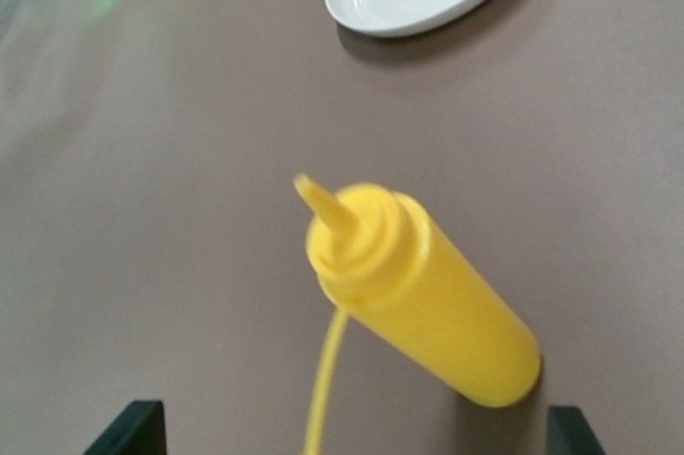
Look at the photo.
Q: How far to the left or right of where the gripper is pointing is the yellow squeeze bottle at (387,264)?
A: Right by 0.6 cm.
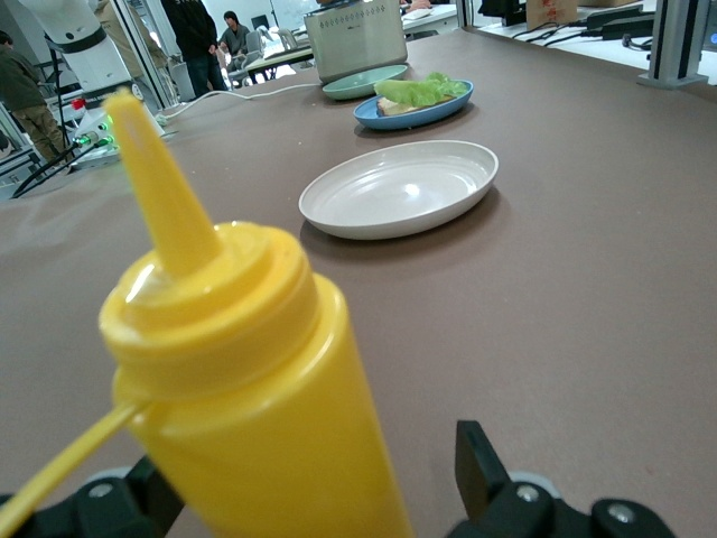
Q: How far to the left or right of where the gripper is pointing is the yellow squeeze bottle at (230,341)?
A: Left by 1.0 cm.
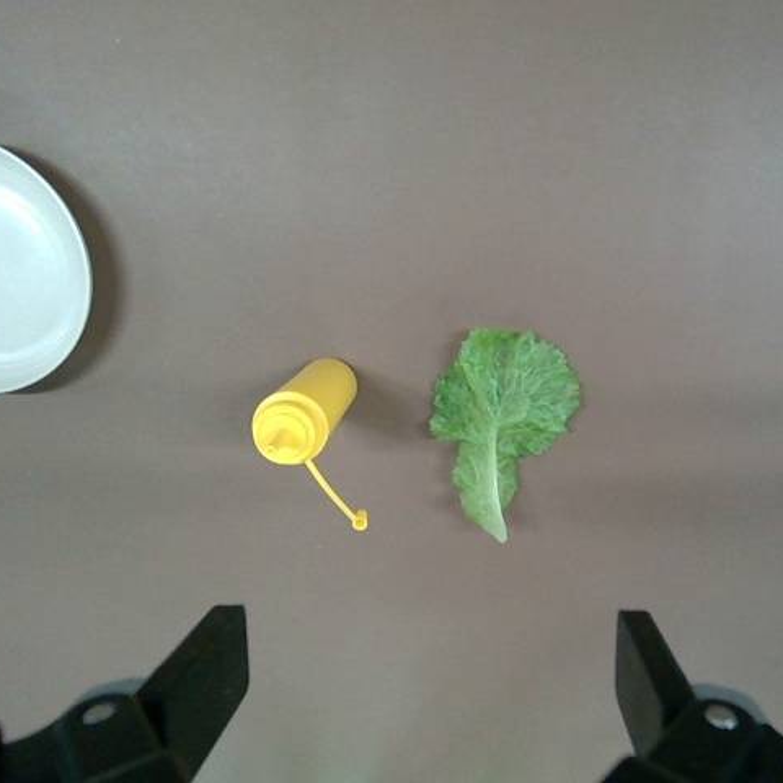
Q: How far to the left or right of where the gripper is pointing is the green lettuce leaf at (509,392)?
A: Right by 3.9 cm.
